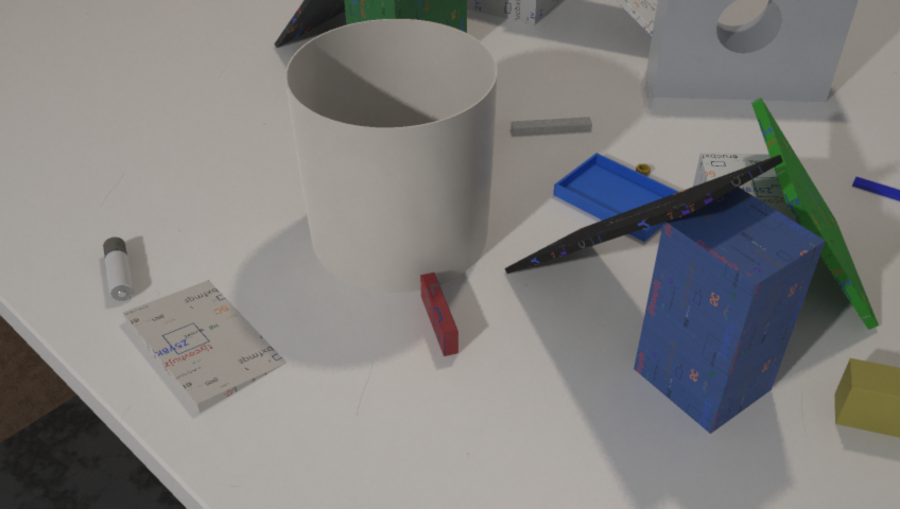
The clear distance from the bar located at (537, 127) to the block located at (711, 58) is 7 centimetres.
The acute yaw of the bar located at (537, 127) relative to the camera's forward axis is 84°.
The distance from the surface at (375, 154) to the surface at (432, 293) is 10 centimetres.
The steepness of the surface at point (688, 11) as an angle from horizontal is 90°.
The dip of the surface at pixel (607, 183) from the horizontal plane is 0°.
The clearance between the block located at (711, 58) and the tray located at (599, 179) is 11 centimetres.
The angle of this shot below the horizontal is 42°.
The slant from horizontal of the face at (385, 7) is 90°.
